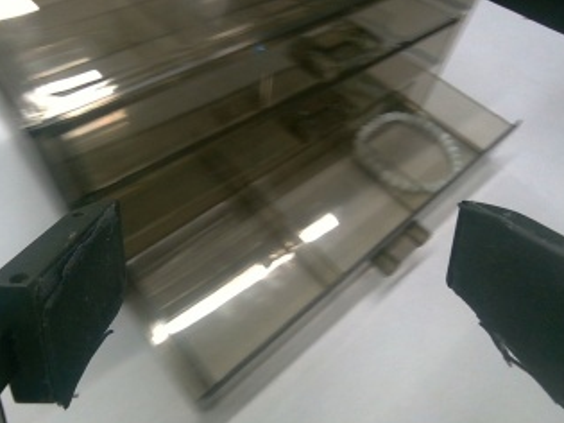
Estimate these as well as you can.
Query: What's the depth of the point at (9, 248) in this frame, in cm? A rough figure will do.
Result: It's about 18 centimetres away.
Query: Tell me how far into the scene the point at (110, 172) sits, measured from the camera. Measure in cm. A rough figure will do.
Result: It's roughly 12 centimetres from the lens.
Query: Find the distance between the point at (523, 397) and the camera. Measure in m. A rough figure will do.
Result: Looks like 0.17 metres.
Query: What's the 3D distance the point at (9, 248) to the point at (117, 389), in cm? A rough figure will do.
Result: Just about 9 centimetres.
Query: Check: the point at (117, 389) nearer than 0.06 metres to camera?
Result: no
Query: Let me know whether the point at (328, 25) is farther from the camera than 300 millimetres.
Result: no
